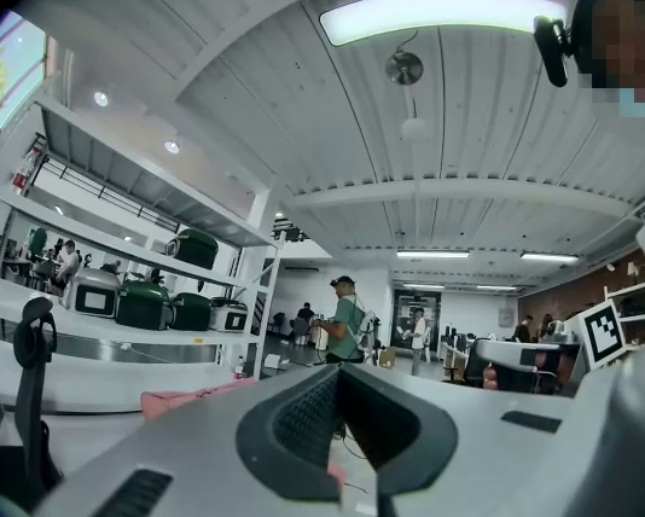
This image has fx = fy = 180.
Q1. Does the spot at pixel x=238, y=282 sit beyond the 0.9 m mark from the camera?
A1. Yes

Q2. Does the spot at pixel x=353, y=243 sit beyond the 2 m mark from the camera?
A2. Yes

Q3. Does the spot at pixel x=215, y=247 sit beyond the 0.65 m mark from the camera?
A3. Yes

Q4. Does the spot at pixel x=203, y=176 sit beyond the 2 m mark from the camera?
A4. Yes

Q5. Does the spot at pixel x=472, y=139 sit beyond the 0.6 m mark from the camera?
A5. Yes

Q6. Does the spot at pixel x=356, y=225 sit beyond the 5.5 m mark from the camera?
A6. No

